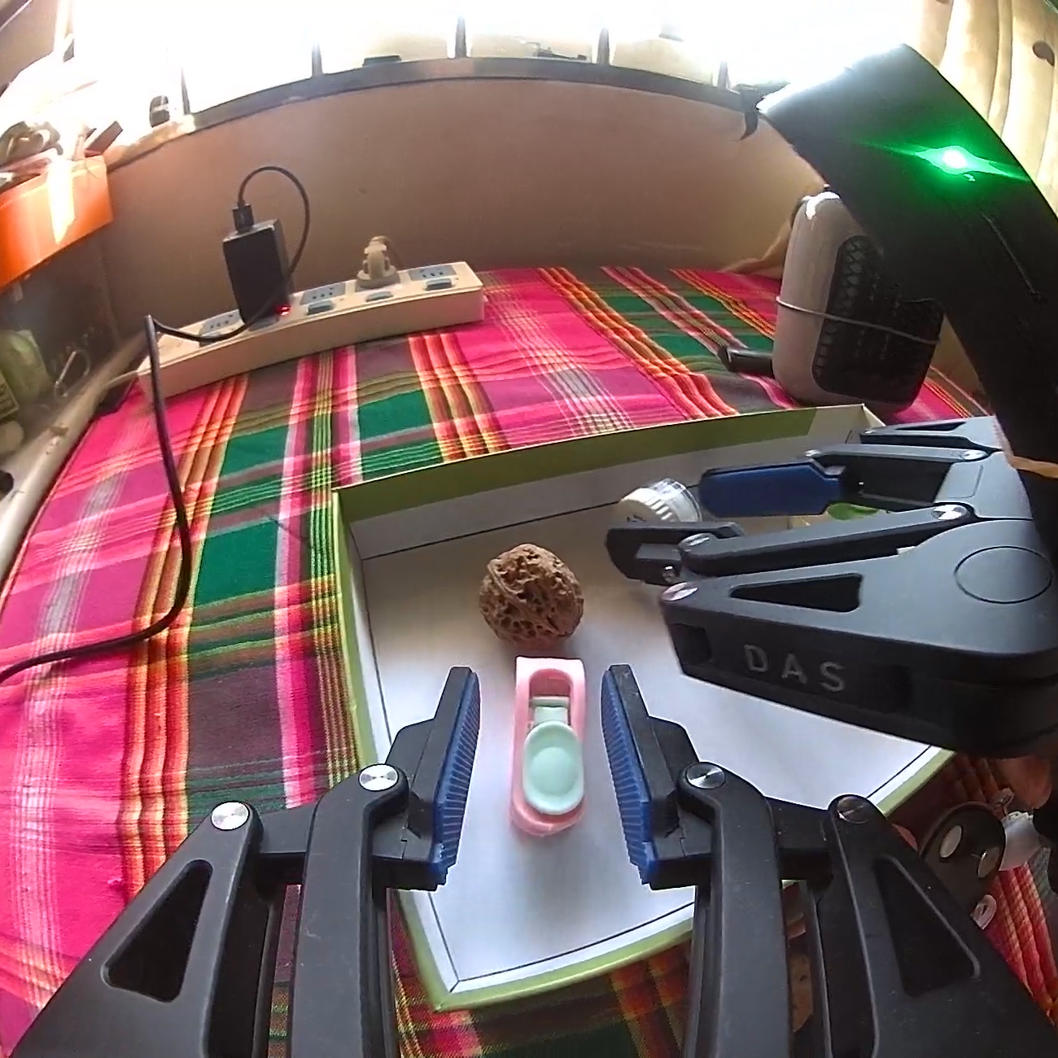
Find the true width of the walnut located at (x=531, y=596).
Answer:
3 cm wide.
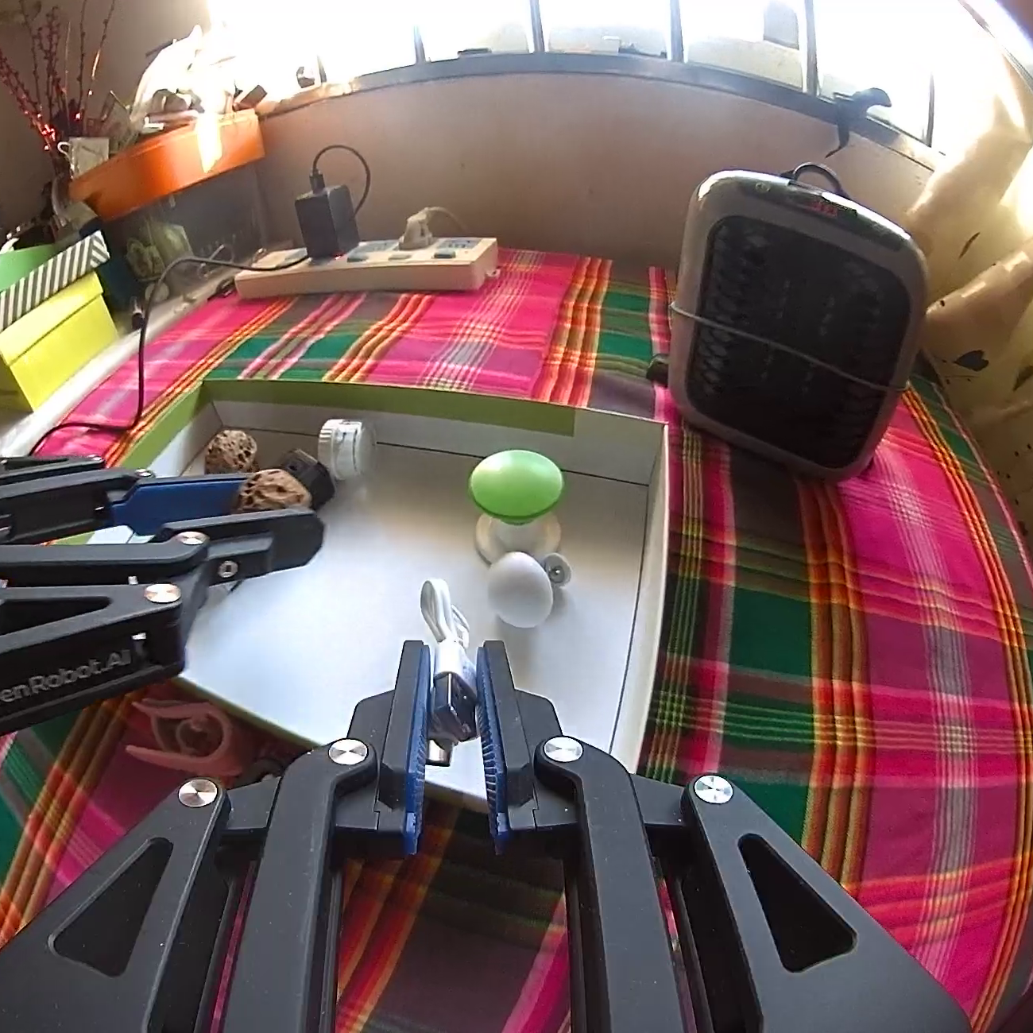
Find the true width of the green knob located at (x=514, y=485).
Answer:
3 cm wide.
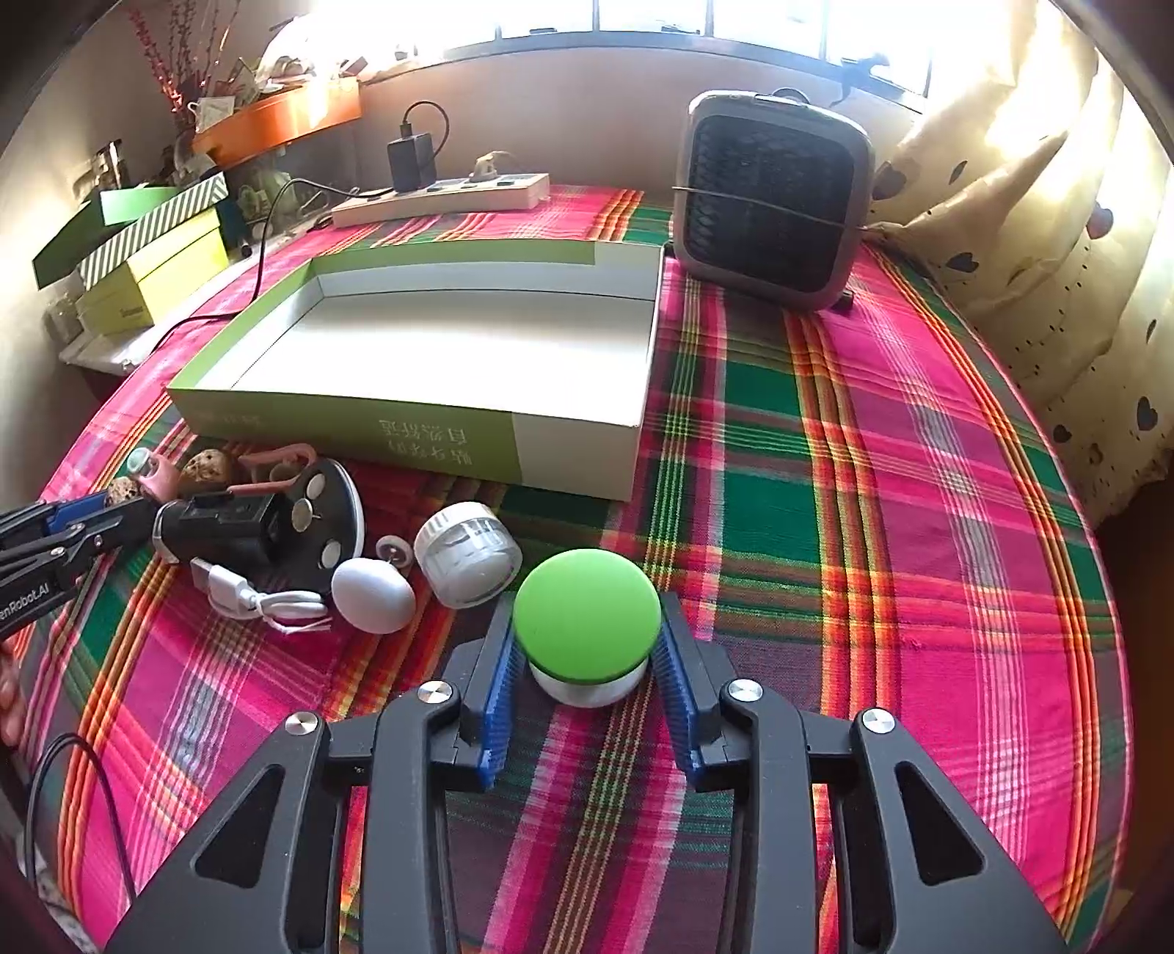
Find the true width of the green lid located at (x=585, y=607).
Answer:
3 cm wide.
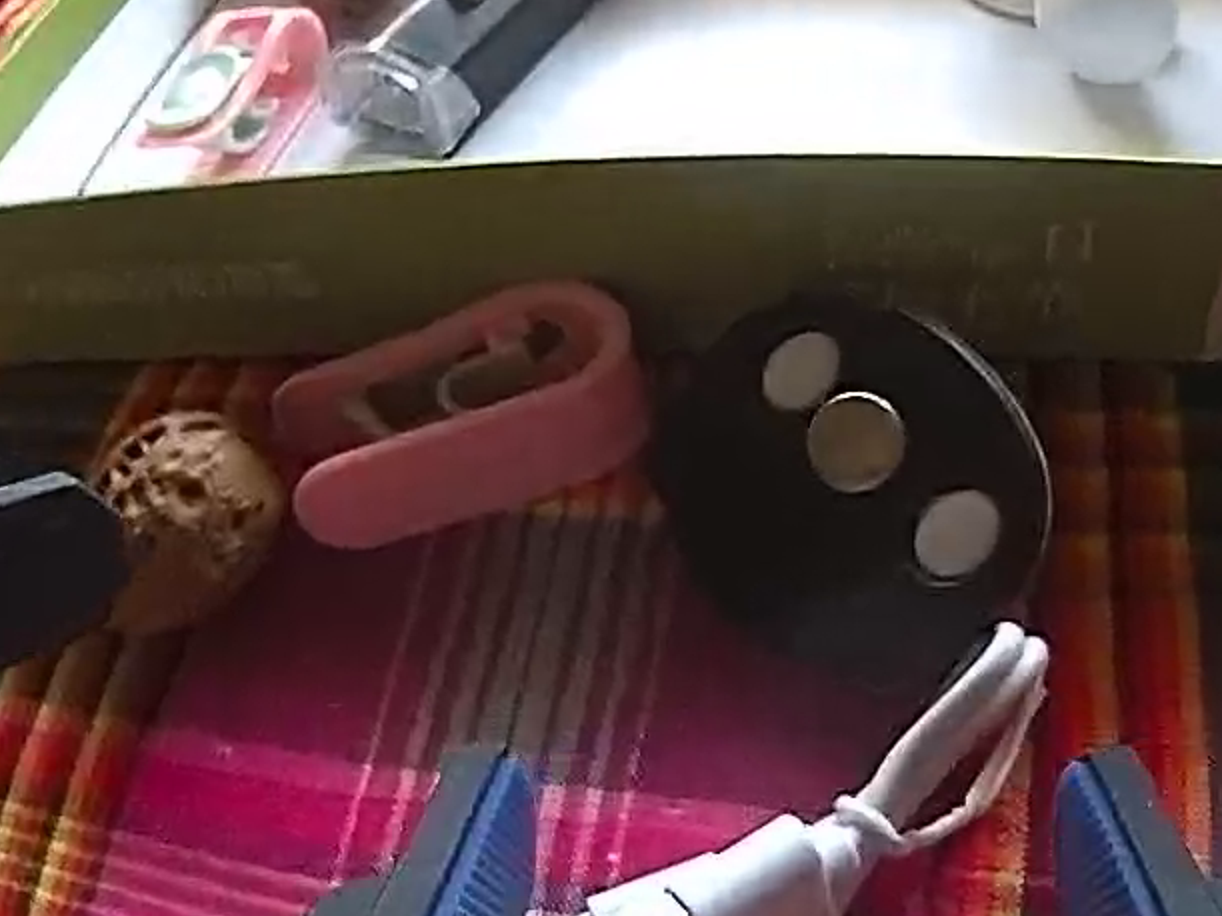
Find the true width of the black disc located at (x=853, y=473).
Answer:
5 cm wide.
